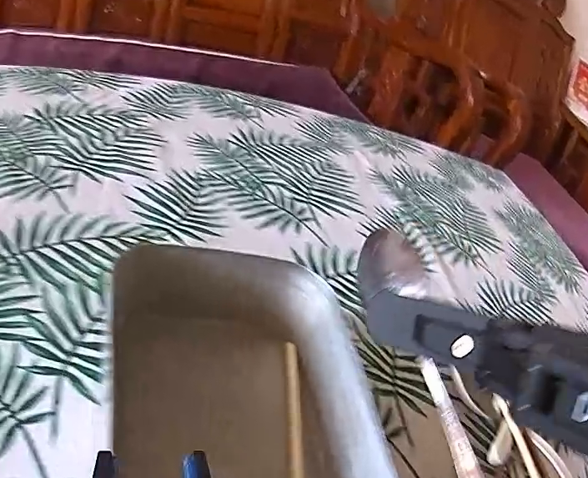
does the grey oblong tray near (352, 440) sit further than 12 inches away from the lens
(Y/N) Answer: N
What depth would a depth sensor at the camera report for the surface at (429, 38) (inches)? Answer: Depth: 53.9 inches.
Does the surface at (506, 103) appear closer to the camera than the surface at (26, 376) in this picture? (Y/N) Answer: N
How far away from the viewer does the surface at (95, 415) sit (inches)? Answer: Its depth is about 8.9 inches.
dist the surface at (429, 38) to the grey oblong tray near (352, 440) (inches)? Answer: Looks like 54.1 inches.
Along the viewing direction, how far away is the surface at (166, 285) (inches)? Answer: Maybe 10.7 inches.
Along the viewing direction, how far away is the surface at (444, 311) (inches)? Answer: Maybe 6.2 inches.
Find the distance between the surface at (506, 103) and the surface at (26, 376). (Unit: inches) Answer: roughly 37.8 inches
